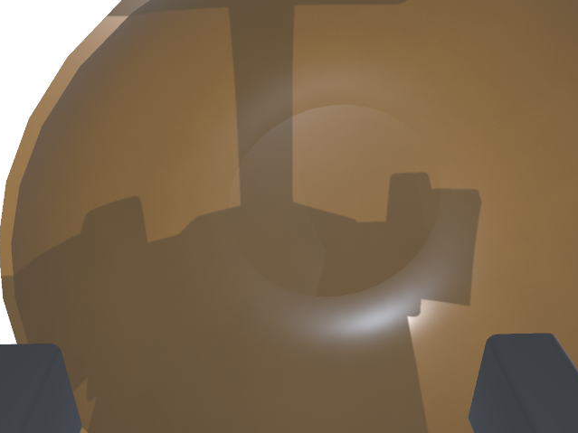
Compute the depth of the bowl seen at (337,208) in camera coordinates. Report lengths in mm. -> It's about 200 mm away.
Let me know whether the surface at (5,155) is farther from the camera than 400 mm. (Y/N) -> N
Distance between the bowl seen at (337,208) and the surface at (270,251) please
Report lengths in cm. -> Approximately 3.0 cm.
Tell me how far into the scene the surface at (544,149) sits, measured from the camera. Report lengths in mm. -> It's roughly 179 mm from the lens.
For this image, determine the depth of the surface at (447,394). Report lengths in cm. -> Depth: 21.1 cm.
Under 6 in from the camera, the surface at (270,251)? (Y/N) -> N
